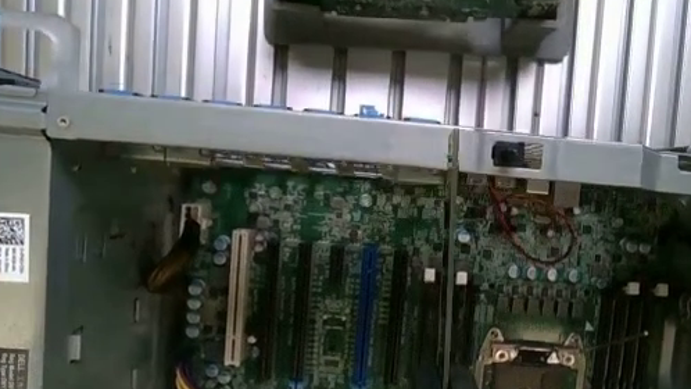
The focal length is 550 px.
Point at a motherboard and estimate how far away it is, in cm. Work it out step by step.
Position in the image: (317, 298)
Edges: (185, 313), (596, 326)
Apparent size = √((596 − 185)² + (326 − 313)²) = 411 px
Actual size ≈ 27.3 cm
Depth = focal length × actual size ÷ apparent size = 550 × 27.3 ÷ 411 = 36.5 cm
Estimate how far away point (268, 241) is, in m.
0.35
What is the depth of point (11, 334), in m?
0.20
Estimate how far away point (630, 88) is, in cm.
38.4
